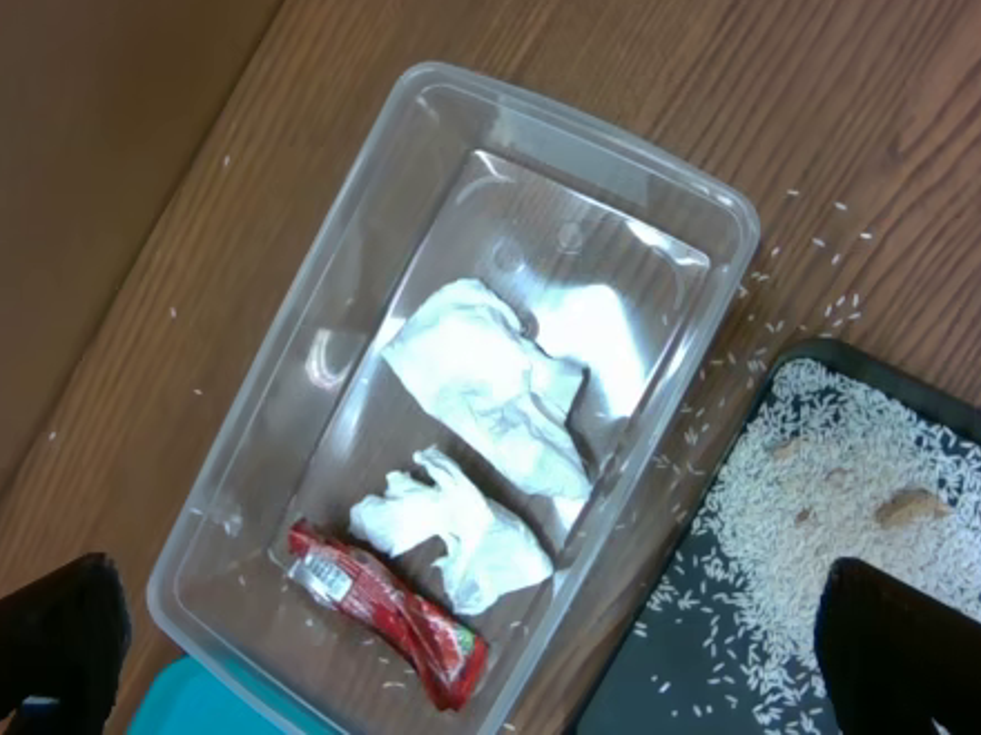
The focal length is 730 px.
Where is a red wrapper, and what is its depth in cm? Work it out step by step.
Pixel: (337, 571)
Edges: (293, 525), (473, 685)
Size in the image = √((473 - 293)² + (685 - 525)²) = 241 px
Actual size ≈ 13.7 cm
Distance from the camera = focal length · actual size / size in the image = 730 · 13.7 / 241 = 41.5 cm
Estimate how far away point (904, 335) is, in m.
0.373
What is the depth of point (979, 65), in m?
0.372
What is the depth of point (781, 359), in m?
0.383
